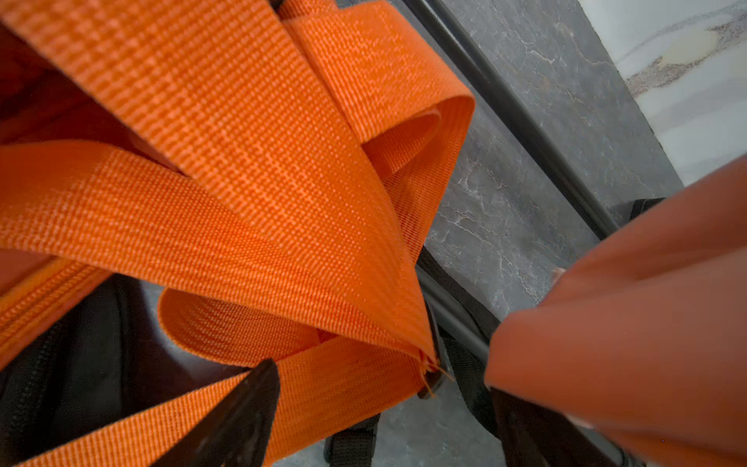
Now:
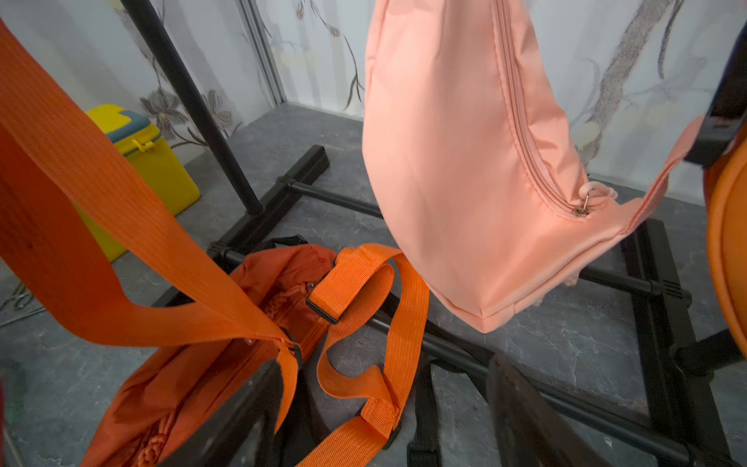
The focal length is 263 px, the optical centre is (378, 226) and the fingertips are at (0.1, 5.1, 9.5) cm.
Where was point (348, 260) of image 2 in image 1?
[327, 37]
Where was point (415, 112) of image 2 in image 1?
out of view
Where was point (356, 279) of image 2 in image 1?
[347, 120]
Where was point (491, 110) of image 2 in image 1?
out of view
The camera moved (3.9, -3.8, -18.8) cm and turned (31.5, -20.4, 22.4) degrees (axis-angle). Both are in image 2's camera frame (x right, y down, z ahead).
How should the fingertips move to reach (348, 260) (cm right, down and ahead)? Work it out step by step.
Same point in image 1: (327, 37)
Lens distortion: small, but non-square pixels can throw off triangulation
Estimated depth ≈ 28.6 cm
Right of the camera ≈ -3.2 cm
Down from the camera ≈ 3.4 cm
From the fingertips = (right, down, depth) - fingertips = (-3.2, 3.4, 28.6) - (0.1, 5.1, 9.5) = (-3.3, -1.7, 19.1) cm
If I closed now, would that point be between the fingertips? no
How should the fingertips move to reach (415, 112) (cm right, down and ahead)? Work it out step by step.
Same point in image 1: out of view, so can't triangulate
Estimated depth ≈ 17.6 cm
Right of the camera ≈ 2.5 cm
Down from the camera ≈ -7.1 cm
From the fingertips = (right, down, depth) - fingertips = (2.5, -7.1, 17.6) - (0.1, 5.1, 9.5) = (2.4, -12.2, 8.1) cm
If I closed now, would that point be between the fingertips? no
